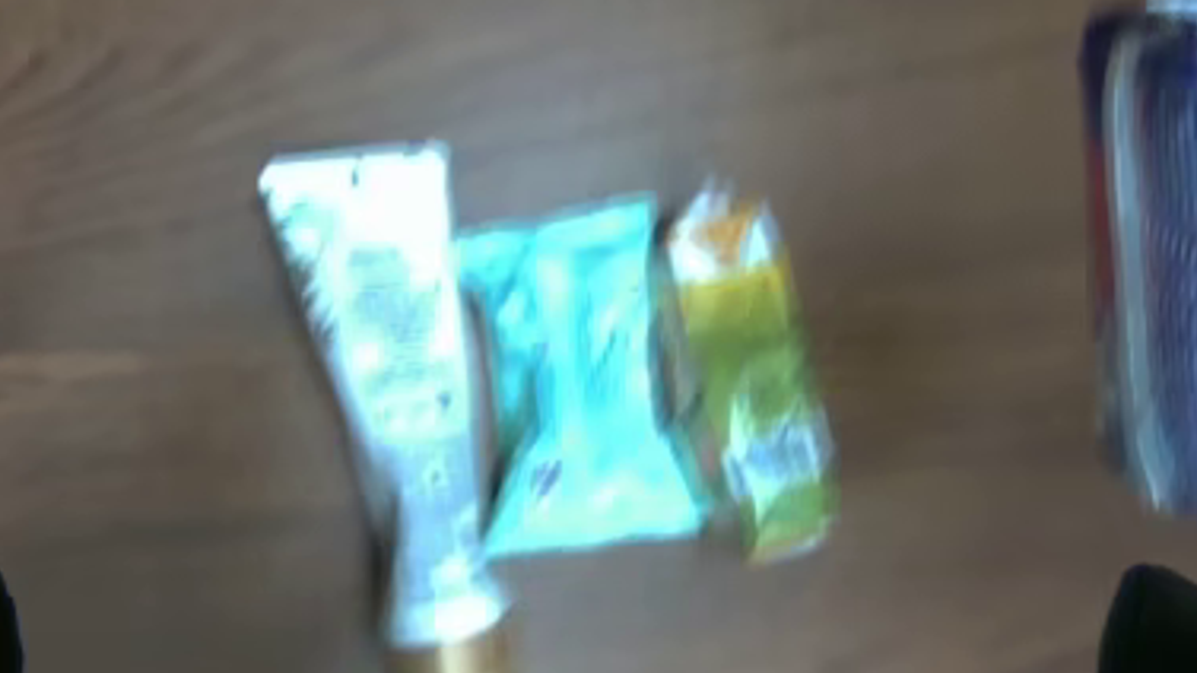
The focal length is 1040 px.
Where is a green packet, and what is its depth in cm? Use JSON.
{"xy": [554, 271], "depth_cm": 41.7}
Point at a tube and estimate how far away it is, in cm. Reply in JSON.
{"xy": [357, 201], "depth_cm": 41.1}
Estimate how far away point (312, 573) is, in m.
0.412
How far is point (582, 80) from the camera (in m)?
0.454
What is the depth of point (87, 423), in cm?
40.5
